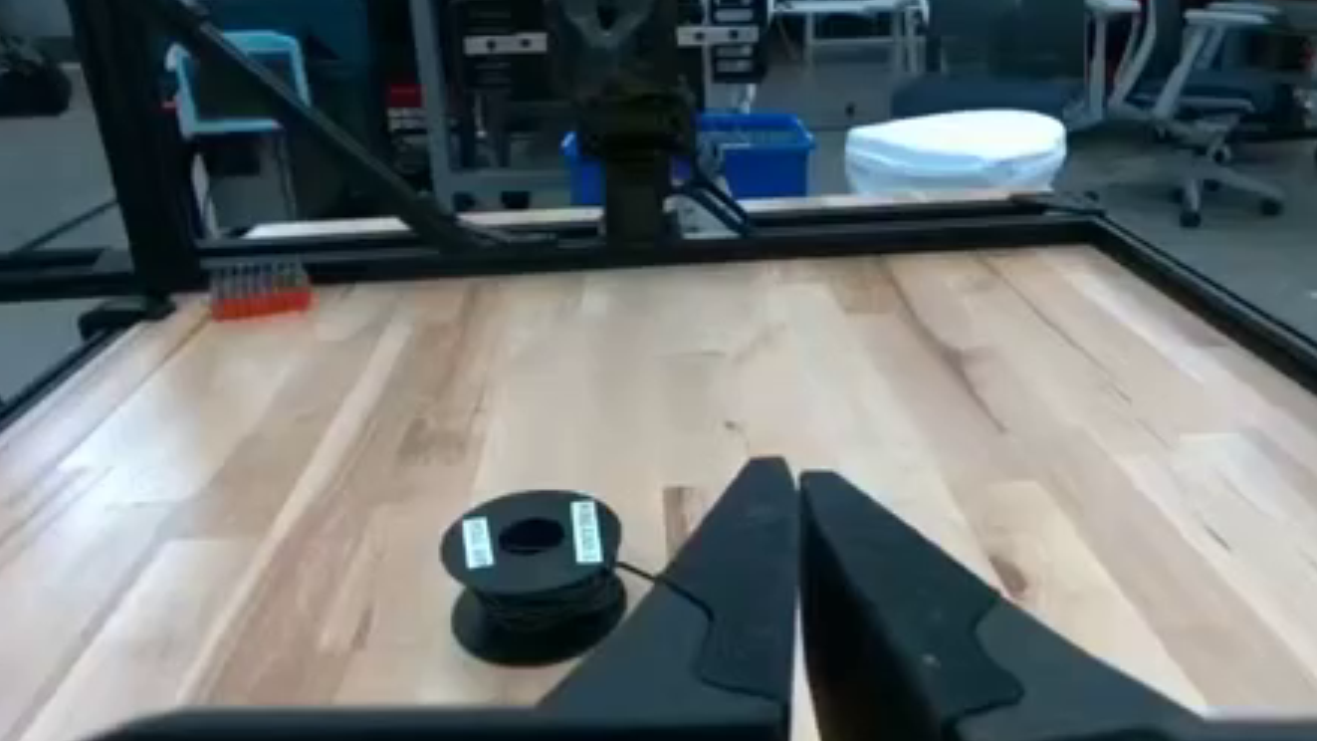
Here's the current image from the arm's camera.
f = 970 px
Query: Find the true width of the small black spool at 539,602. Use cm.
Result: 5.3 cm
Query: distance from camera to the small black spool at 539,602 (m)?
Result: 0.342 m
